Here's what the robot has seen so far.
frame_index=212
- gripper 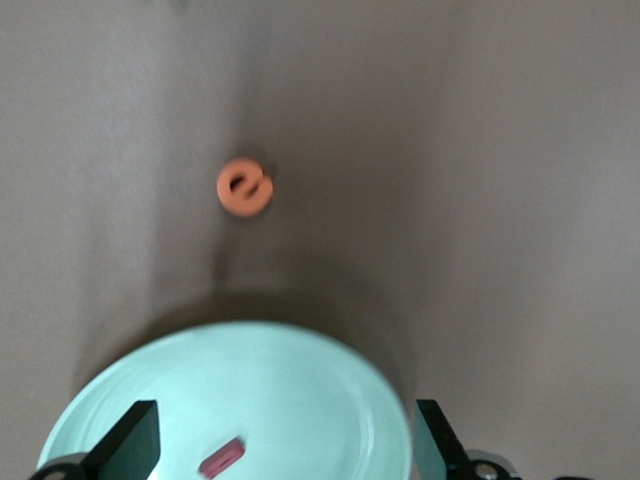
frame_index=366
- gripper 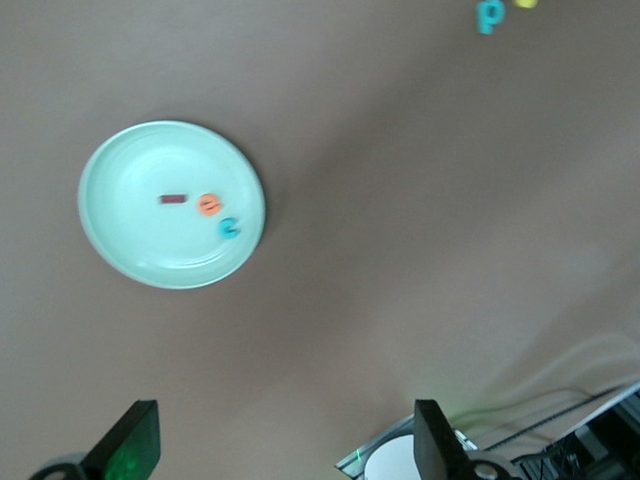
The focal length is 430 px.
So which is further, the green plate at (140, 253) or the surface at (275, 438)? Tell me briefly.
Probably the surface at (275, 438).
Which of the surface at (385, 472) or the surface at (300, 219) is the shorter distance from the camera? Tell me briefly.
The surface at (300, 219) sits closer.
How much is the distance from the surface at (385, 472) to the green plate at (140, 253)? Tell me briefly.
Roughly 49.7 centimeters in a straight line.
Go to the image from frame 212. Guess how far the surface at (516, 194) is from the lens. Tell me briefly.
The camera is 24.7 centimeters from the surface at (516, 194).
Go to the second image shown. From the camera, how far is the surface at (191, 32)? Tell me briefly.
I'd estimate 43.9 centimeters.
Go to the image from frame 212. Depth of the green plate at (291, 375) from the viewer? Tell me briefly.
23.6 centimeters or so.
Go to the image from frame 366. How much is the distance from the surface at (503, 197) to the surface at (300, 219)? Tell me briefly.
Estimated: 26.4 centimeters.
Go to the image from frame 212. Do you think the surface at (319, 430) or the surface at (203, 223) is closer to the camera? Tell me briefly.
The surface at (203, 223) sits closer.
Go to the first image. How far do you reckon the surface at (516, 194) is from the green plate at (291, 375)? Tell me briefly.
~16.3 centimeters
